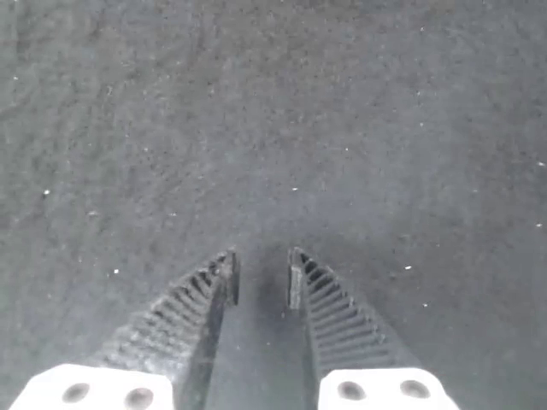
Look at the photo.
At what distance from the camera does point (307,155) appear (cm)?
13.9

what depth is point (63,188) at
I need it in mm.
143

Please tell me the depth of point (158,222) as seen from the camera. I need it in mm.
140

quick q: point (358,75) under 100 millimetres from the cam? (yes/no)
no

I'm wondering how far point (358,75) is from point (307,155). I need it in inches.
1.3

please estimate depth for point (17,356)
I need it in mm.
140

